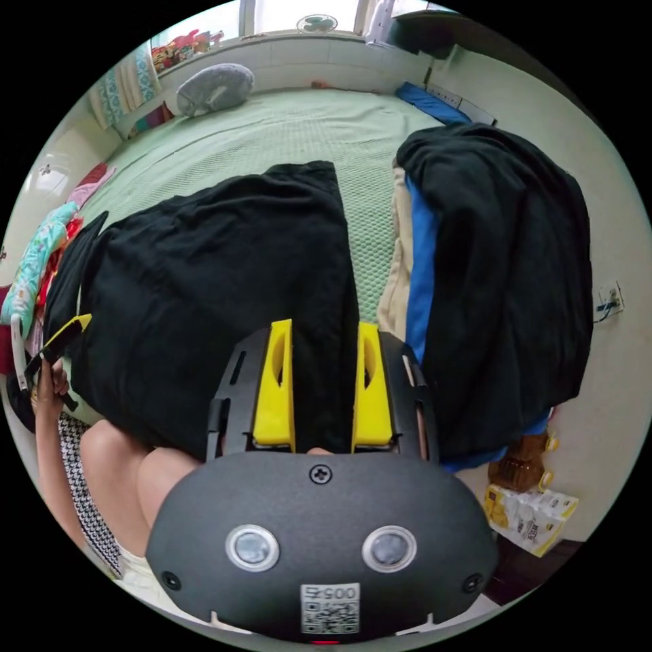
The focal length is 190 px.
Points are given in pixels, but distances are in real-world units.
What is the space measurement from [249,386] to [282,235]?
0.16 metres

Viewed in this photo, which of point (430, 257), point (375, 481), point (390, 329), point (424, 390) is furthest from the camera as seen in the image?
point (390, 329)

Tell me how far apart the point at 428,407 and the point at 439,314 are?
1.95 inches

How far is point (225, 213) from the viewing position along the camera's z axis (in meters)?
0.18

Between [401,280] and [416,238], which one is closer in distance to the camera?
[416,238]

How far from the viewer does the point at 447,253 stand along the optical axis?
87 mm

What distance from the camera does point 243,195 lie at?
187mm

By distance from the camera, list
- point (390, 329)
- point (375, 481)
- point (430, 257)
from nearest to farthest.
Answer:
1. point (375, 481)
2. point (430, 257)
3. point (390, 329)

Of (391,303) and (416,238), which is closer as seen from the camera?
(416,238)

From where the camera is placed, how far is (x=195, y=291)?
0.16 metres

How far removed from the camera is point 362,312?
182 mm

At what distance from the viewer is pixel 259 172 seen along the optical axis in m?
0.24

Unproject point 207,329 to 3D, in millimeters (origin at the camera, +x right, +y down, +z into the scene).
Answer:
(-110, 1, 152)

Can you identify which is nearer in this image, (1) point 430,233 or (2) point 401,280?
(1) point 430,233

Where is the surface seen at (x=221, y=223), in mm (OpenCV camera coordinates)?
(-123, -121, 180)

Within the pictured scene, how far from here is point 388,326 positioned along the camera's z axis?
0.15 metres

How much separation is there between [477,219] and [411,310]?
2.59 inches

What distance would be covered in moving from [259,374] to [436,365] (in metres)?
0.09

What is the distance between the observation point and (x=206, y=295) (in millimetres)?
160

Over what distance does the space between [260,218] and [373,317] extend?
16.4cm

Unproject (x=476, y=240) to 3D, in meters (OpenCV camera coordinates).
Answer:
(0.069, -0.040, 0.067)

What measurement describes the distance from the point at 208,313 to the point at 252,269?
5.9cm

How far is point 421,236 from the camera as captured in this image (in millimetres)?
113
